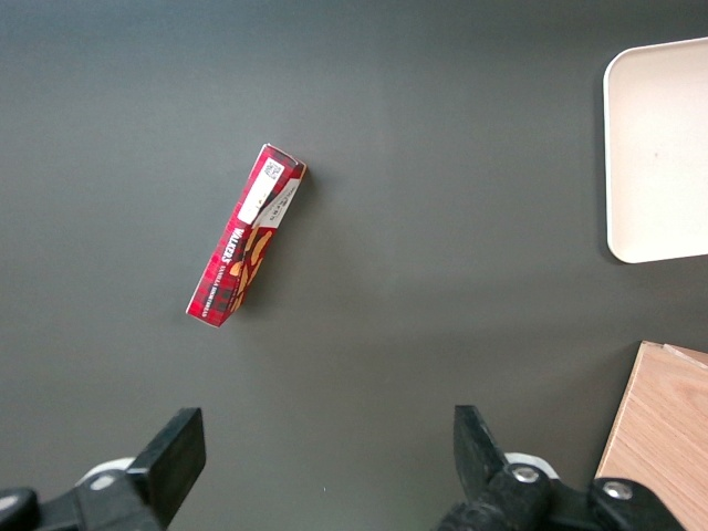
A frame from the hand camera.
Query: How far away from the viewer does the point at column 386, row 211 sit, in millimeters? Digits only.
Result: 556
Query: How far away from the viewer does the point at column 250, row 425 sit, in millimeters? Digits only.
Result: 604
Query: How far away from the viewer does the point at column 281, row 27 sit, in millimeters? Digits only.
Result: 517
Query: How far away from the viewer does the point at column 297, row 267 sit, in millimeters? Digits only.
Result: 569
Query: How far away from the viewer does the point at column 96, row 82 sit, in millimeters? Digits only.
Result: 528
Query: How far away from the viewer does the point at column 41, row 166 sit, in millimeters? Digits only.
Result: 546
